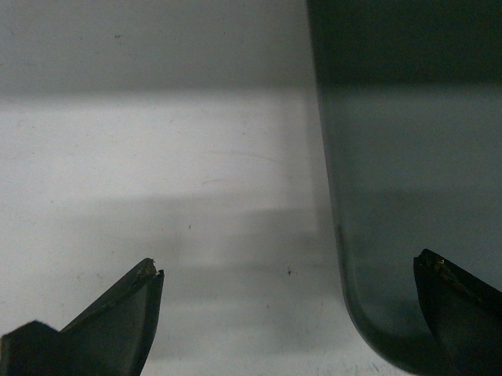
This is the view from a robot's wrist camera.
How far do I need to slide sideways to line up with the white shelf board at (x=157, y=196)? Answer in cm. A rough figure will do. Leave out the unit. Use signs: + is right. -5
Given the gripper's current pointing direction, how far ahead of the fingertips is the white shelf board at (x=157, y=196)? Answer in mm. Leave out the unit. 48
